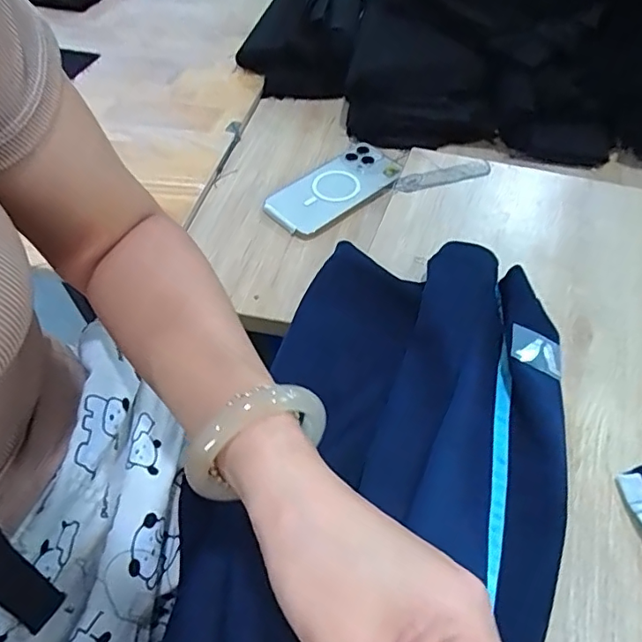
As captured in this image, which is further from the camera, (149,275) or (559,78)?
(559,78)

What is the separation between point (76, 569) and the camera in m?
0.332

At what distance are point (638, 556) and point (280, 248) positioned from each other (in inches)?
15.82

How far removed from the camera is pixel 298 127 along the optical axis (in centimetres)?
70.6

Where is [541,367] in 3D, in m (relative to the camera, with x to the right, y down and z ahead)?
(0.163, 0.034, 0.400)

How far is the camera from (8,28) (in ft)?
0.790

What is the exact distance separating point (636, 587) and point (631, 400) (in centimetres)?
13.4

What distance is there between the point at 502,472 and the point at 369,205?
0.320 meters

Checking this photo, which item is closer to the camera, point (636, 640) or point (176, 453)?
point (636, 640)

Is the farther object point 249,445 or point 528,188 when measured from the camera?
point 528,188

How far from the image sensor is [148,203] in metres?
0.358

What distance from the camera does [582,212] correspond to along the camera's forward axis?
0.512 m

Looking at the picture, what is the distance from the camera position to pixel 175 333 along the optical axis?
28.9cm

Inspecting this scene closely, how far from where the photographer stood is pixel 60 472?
13.01 inches

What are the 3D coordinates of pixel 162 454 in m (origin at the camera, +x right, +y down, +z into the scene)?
(-0.118, 0.100, 0.403)

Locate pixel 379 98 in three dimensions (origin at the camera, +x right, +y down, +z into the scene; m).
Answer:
(0.072, -0.274, 0.665)

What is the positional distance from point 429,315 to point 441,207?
0.167m

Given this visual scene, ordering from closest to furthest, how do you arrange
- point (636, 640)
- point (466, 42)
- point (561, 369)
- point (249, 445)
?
point (249, 445) → point (636, 640) → point (561, 369) → point (466, 42)

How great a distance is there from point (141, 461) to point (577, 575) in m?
0.294

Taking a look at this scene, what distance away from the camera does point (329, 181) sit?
613mm

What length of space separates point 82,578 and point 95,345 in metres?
0.162

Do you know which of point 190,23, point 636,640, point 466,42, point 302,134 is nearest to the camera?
point 636,640

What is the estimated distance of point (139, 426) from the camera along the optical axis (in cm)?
40.1
